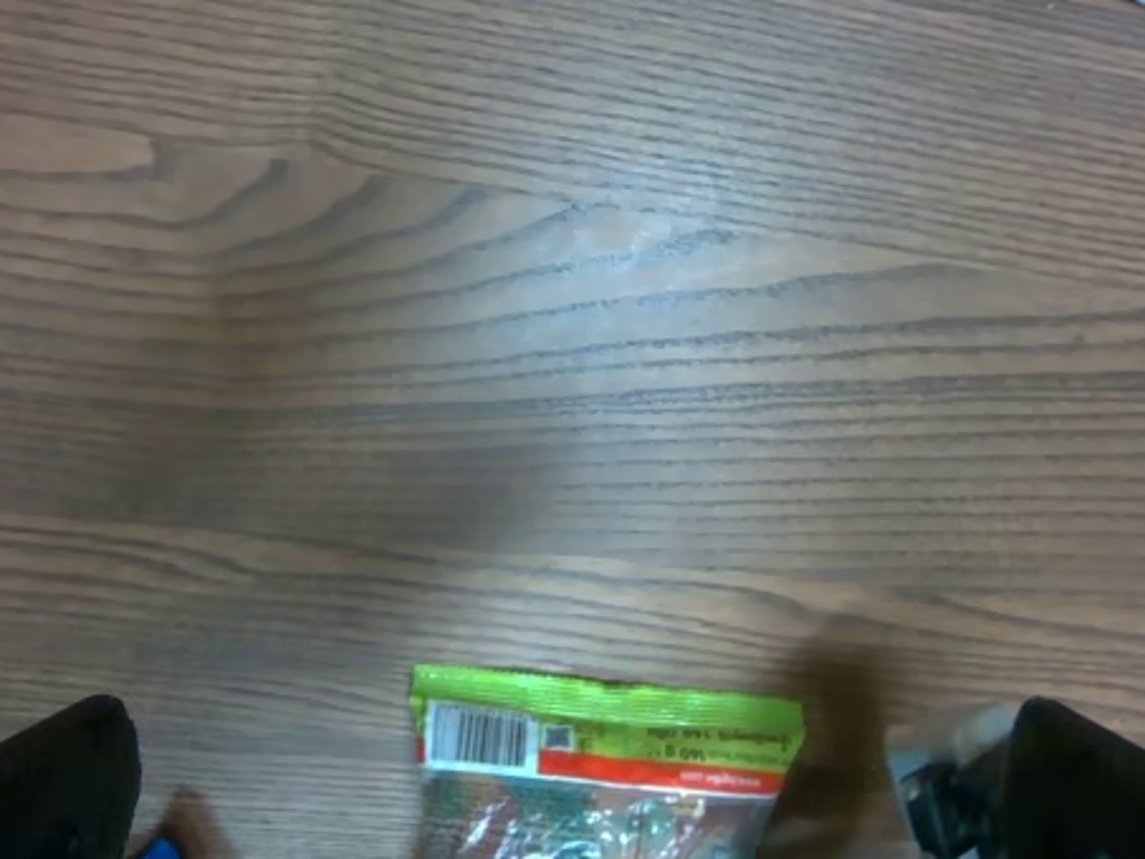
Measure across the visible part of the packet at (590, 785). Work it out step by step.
Physical size ~ 13.5 cm
Edges: (423, 785), (779, 785)
Size in the image = 779 - 423 = 356 px
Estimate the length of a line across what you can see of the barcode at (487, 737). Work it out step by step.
Physical size ~ 4.0 cm
Edges: (425, 735), (537, 740)
Size in the image = sqrt((537 - 425)**2 + (740 - 735)**2) = 112 px
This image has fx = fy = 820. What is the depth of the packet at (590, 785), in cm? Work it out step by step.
Depth = focal length * physical size / size in the image = 820 * 13.5 / 356 = 31.1 cm
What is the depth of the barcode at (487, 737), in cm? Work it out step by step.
Depth = focal length * physical size / size in the image = 820 * 4.0 / 112 = 29.3 cm
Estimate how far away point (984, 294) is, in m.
0.290
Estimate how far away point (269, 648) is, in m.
0.279
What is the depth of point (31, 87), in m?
0.241
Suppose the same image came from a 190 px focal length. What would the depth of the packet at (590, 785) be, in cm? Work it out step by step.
Depth = focal length * physical size / size in the image = 190 * 13.5 / 356 = 7.2 cm
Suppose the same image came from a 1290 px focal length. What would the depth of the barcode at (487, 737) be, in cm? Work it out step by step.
Depth = focal length * physical size / size in the image = 1290 * 4.0 / 112 = 46.1 cm
